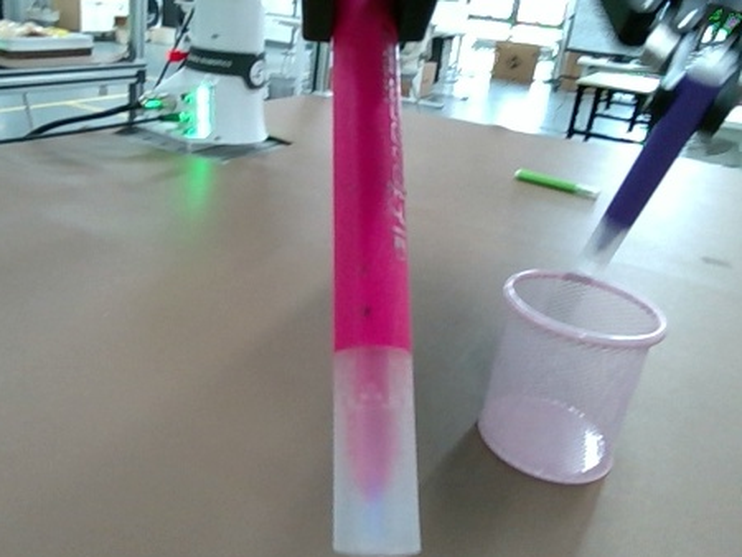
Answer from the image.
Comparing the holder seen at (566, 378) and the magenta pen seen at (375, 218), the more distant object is the holder.
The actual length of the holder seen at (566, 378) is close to 128 mm.
